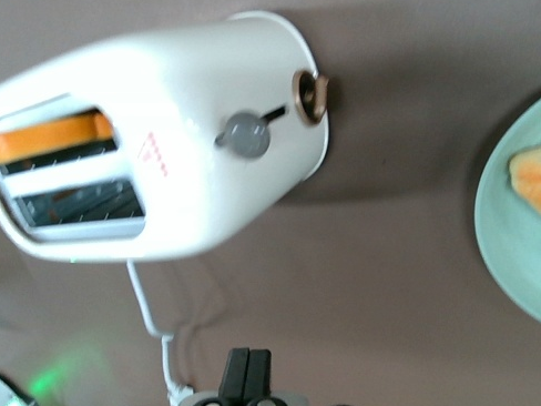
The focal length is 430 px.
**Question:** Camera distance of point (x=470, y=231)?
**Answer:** Roughly 322 mm

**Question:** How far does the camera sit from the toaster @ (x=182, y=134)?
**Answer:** Roughly 211 mm

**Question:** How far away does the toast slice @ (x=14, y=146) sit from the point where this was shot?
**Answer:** Roughly 218 mm

